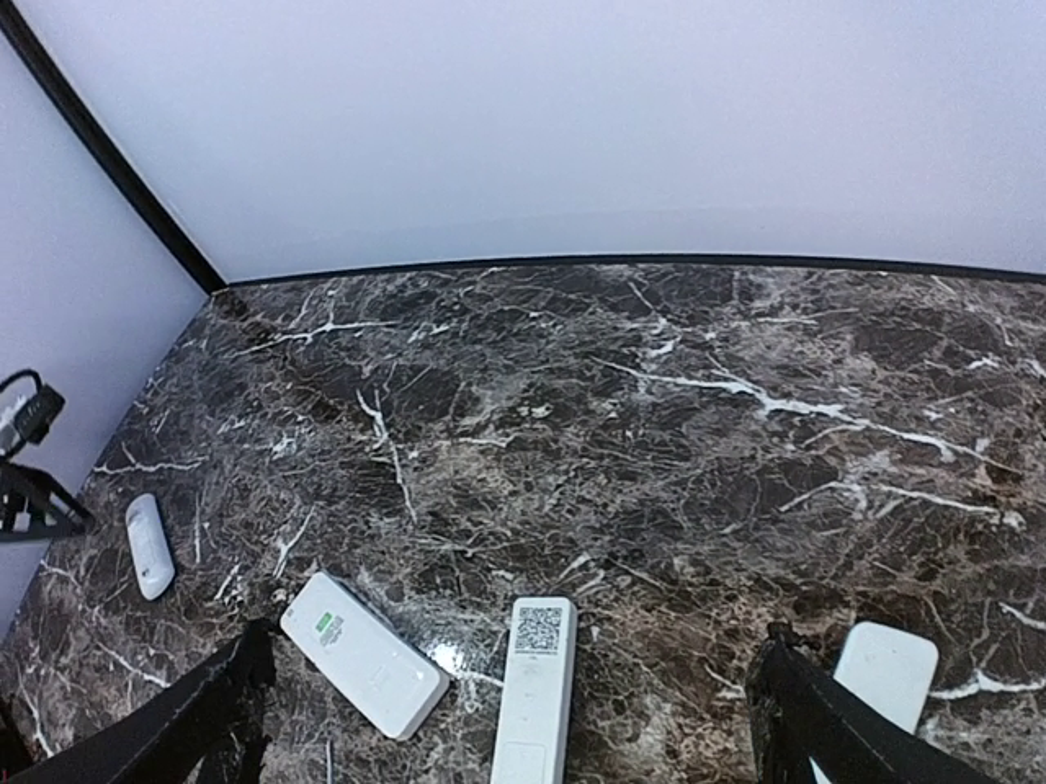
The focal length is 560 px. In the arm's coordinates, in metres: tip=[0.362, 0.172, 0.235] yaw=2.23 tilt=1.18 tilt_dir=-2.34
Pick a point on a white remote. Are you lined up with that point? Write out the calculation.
White remote: at (543, 637)
Where the gripper would land, going straight down: (651, 746)
Offset right in the picture ≈ -0.053 m
Offset up in the picture ≈ 0.067 m
Picture right, in the arm's axes = (cos(yaw), sin(yaw)) = (cos(2.23), sin(2.23)) = (-0.612, 0.790)
Picture up, in the arm's axes = (-sin(yaw), cos(yaw)) = (-0.790, -0.612)
Move = offset right × picture right + offset up × picture up = -0.053 × (-0.612, 0.790) + 0.067 × (-0.790, -0.612) = (-0.020, -0.083) m
New position = tip + move = (0.362, 0.172) + (-0.020, -0.083) = (0.342, 0.089) m
Distance to move = √((-0.020)² + (-0.083)²) = 0.085 m
Lined up (within 0.02 m)? 0.085 ≥ 0.02, so no
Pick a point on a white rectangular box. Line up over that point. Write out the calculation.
White rectangular box: at (383, 677)
Where the gripper would land, going straight down: (651, 746)
Offset right in the picture ≈ -0.160 m
Offset up in the picture ≈ 0.050 m
Picture right, in the arm's axes = (cos(yaw), sin(yaw)) = (cos(2.23), sin(2.23)) = (-0.612, 0.790)
Picture up, in the arm's axes = (-sin(yaw), cos(yaw)) = (-0.790, -0.612)
Move = offset right × picture right + offset up × picture up = -0.160 × (-0.612, 0.790) + 0.050 × (-0.790, -0.612) = (0.058, -0.157) m
New position = tip + move = (0.362, 0.172) + (0.058, -0.157) = (0.420, 0.015) m
Distance to move = √(0.058² + (-0.157)²) = 0.167 m
Lined up to begin with (within 0.02 m)? 0.167 ≥ 0.02, so no
